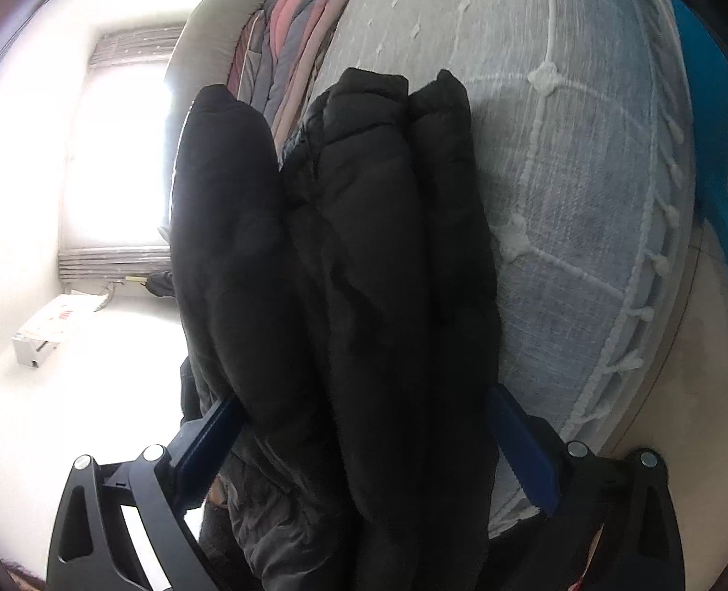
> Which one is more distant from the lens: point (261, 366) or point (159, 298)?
point (159, 298)
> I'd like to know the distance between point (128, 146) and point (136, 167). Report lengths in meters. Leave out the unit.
0.22
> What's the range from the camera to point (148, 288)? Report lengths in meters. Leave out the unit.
1.99
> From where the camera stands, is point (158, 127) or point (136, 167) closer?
point (158, 127)
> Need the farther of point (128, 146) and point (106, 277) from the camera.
point (106, 277)
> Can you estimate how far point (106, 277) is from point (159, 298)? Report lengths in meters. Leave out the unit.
0.66
